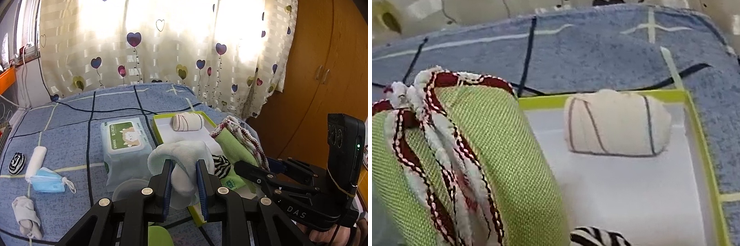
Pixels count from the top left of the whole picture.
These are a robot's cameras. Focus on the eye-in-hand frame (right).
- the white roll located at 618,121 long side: 8.1 centimeters.
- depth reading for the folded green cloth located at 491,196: 10.1 centimeters.
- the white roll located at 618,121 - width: 4.8 centimeters.
